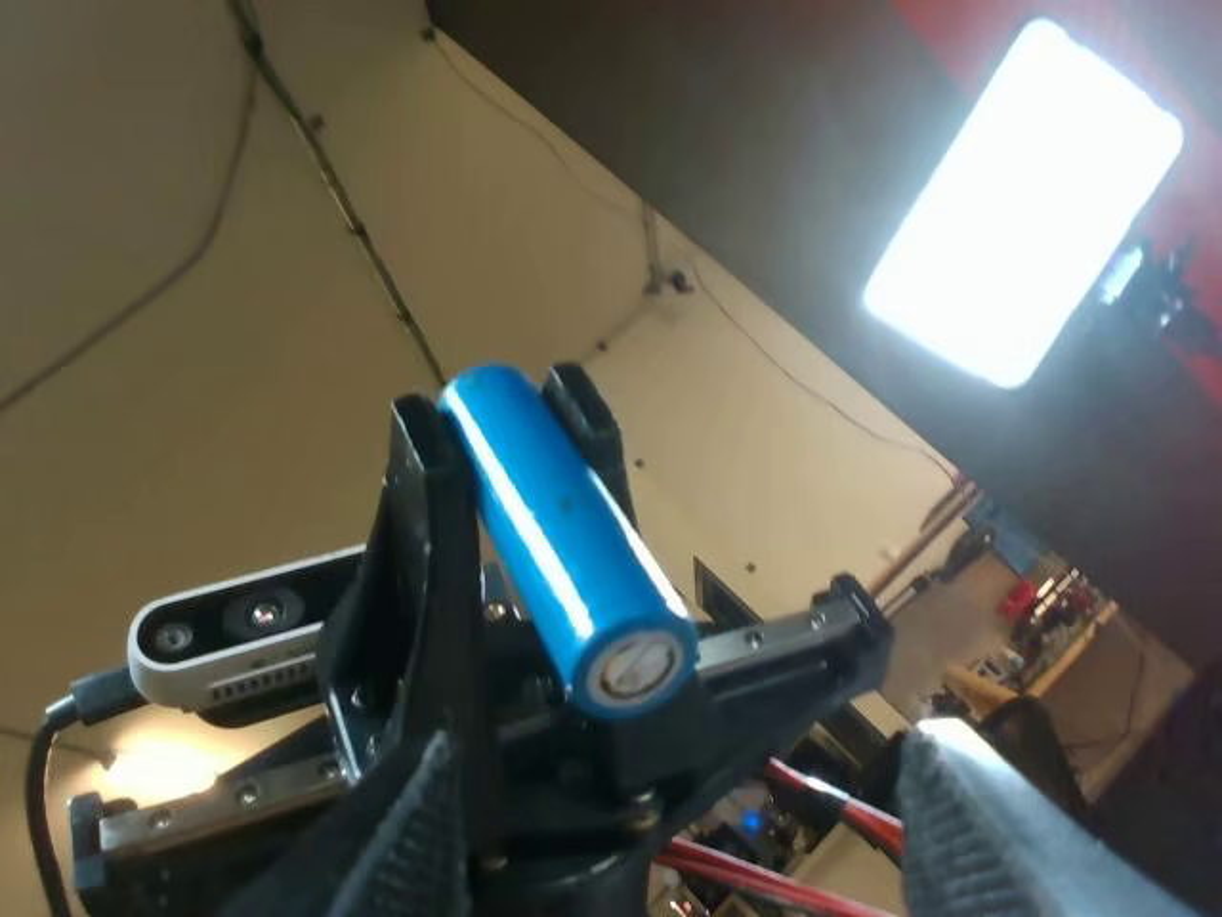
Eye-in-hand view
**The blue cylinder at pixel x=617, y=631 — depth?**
5.7 inches

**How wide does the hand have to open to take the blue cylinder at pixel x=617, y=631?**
0.7 inches

